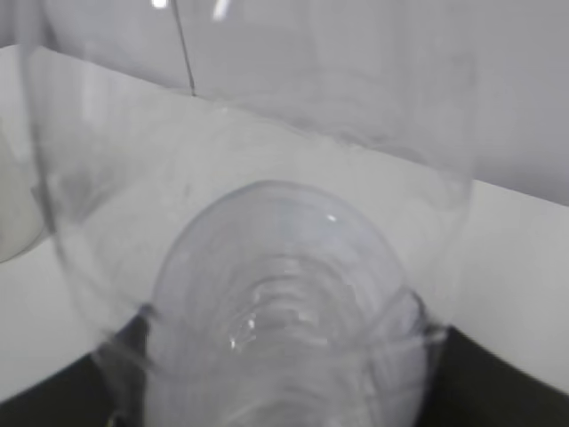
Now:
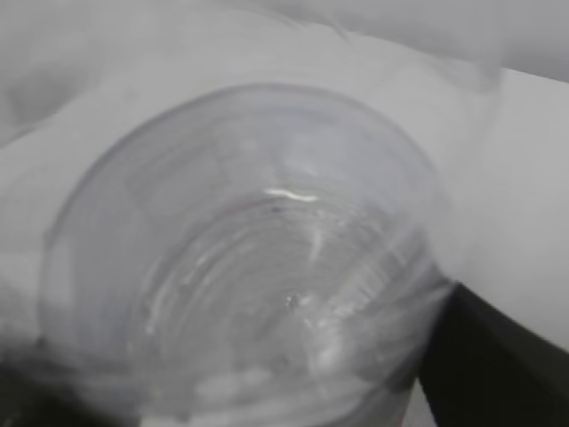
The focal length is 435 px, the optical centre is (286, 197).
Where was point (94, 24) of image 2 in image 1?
[135, 125]
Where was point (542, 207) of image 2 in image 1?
out of view
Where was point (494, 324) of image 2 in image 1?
on the gripper
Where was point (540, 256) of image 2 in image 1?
out of view
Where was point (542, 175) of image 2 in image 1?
out of view
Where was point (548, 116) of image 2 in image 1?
out of view
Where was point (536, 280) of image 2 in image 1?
out of view
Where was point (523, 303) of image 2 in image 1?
out of view
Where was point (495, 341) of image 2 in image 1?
on the gripper
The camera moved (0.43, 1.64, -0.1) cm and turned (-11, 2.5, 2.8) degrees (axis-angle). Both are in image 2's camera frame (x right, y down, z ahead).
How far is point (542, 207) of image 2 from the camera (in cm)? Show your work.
Same point in image 1: out of view, so can't triangulate
Estimated depth ≈ 21.4 cm
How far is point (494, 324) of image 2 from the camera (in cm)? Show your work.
Same point in image 1: it moves with the camera, so can't triangulate
Estimated depth ≈ 8.4 cm
